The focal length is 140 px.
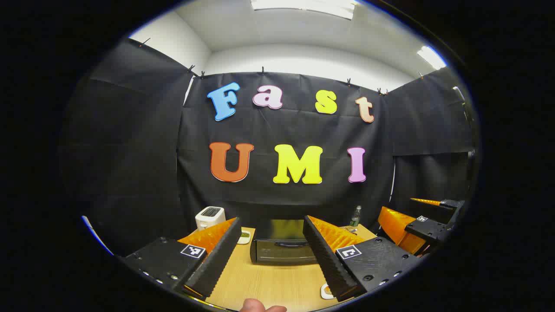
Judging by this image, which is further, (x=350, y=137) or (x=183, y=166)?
(x=350, y=137)

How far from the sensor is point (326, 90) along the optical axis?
3.093ft

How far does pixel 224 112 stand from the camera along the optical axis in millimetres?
897

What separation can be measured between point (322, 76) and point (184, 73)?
3.847 feet

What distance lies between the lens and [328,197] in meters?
0.866

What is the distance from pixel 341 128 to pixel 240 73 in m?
0.969

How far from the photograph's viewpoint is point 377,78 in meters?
0.927

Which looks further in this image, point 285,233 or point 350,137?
point 350,137

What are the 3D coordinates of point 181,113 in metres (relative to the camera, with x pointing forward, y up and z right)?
(0.795, 0.385, -0.698)

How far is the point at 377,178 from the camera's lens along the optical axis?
838 mm

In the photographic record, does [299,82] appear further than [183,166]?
Yes

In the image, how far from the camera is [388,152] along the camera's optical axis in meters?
0.835

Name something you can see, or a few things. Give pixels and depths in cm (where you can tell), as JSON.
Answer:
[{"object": "closed black metal electric oven", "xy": [282, 247], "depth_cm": 37.9}, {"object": "wooden desk", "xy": [273, 281]}]

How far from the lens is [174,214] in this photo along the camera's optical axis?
2.229 feet

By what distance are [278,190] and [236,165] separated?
1.086 feet

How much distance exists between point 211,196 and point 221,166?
24.8 cm

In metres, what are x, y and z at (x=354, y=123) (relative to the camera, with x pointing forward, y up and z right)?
(0.901, 0.311, 0.596)

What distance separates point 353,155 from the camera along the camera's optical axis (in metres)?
0.882
